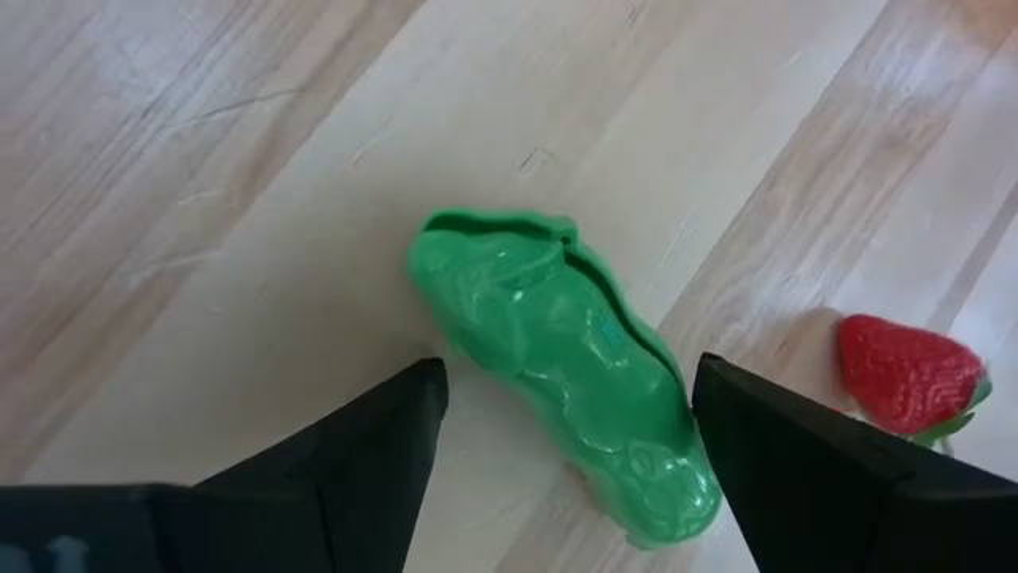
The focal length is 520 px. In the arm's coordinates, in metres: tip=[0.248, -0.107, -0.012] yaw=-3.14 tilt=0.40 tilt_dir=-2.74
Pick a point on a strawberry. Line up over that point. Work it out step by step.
Strawberry: at (913, 374)
Where the gripper would land: (561, 382)
Gap right in the picture ~ 0.091 m
Gap up in the picture ~ -0.006 m
Picture right, in the arm's axes = (cos(yaw), sin(yaw)) = (cos(-3.14), sin(-3.14)) = (-1.000, -0.002)
Picture up, in the arm's axes = (-sin(yaw), cos(yaw)) = (0.002, -1.000)
Move = gap right * picture right + gap up * picture up = 0.091 * (-1.000, -0.002) + (-0.006) * (0.002, -1.000) = (-0.091, 0.006) m
Target = tip + move = (0.248, -0.107) + (-0.091, 0.006) = (0.157, -0.101) m
Distance to move = sqrt((-0.091)**2 + 0.006**2) = 0.091 m
Lined up before moving (within 0.02 m)? 0.091 >= 0.02, so no
